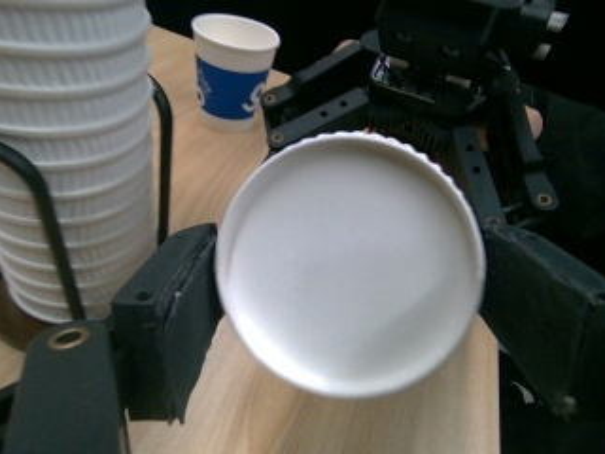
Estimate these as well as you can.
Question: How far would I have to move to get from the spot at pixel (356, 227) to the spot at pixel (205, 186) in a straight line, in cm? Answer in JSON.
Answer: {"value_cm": 28.2}

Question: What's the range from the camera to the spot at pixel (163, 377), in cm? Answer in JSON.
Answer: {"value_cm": 7.0}

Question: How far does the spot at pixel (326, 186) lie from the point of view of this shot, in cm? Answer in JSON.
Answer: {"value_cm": 8.6}

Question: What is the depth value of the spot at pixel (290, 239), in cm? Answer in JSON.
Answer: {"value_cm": 8.7}

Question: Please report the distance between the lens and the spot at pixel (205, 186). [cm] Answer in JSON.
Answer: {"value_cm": 34.9}

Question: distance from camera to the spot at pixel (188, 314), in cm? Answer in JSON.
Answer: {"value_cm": 7.8}

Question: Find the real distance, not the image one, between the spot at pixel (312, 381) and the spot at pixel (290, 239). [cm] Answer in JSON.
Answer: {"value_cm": 2.9}

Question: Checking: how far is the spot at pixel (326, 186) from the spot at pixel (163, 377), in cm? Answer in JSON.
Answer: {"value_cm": 4.7}

